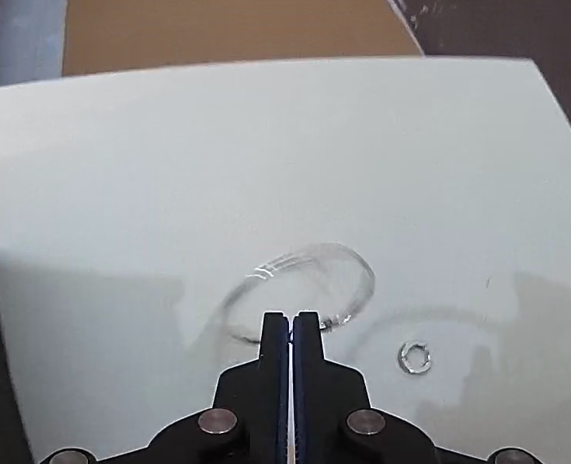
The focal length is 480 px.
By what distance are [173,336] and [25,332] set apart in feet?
0.174

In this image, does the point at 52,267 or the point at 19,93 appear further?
the point at 19,93

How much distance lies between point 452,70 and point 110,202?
0.184 m

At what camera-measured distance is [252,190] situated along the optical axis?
0.184 meters

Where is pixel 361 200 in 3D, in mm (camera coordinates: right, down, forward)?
(31, -12, 192)

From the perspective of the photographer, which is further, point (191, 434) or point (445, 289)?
point (445, 289)

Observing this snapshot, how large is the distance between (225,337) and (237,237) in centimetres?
3.8

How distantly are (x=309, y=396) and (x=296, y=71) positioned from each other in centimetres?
16.2

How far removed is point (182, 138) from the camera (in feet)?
0.615

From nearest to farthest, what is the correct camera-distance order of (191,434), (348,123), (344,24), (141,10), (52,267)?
(191,434), (52,267), (348,123), (141,10), (344,24)

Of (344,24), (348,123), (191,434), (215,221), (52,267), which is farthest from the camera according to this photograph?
(344,24)

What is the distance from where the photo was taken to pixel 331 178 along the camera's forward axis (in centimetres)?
19.3

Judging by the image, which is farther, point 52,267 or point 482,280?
point 482,280

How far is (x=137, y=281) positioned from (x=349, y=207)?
0.285 feet

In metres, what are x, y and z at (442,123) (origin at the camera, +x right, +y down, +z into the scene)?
(0.076, -0.051, 0.217)

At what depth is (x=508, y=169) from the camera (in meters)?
0.214

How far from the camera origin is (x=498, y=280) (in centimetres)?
18.9

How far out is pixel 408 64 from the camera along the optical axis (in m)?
0.229

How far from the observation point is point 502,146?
0.219m

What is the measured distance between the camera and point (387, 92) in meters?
0.218

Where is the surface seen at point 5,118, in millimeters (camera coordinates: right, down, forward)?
(-119, -46, 174)

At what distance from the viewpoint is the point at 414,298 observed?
0.179 m

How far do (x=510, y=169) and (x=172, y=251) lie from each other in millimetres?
162
